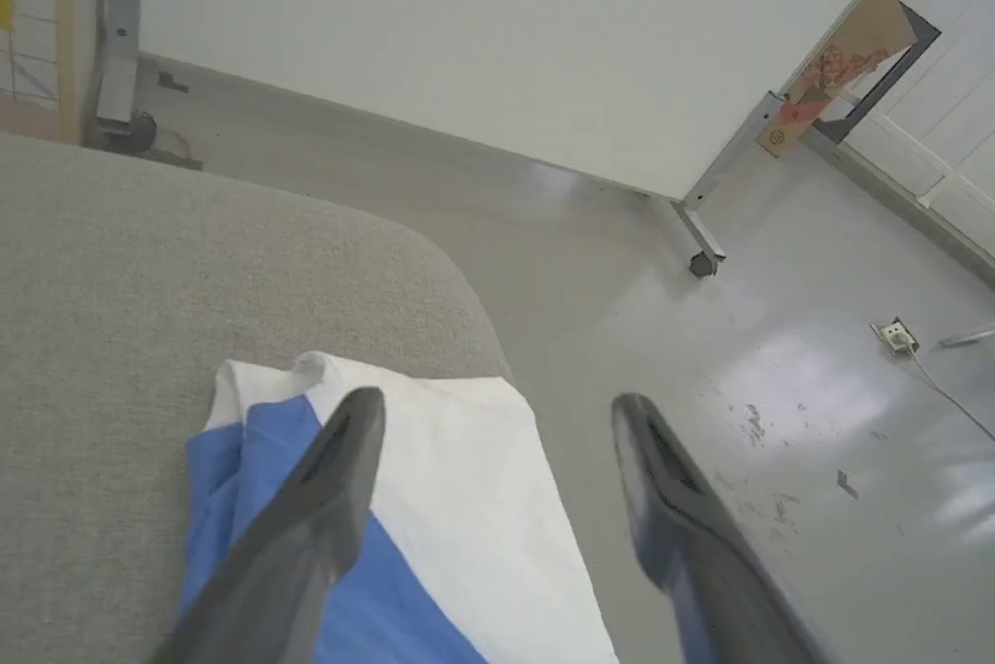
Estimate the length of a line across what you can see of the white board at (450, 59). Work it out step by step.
True size ≈ 115.0 cm
Edge pixels: (169, 59), (802, 59)
Size in the image = 802 − 169 = 633 px
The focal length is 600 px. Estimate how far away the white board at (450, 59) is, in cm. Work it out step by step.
Depth = focal length × true size ÷ size in the image = 600 × 115.0 ÷ 633 = 109.0 cm
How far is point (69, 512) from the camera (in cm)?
20.9
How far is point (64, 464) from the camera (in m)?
0.218
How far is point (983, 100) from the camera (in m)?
2.399
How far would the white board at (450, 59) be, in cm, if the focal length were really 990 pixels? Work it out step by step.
Depth = focal length × true size ÷ size in the image = 990 × 115.0 ÷ 633 = 179.9 cm
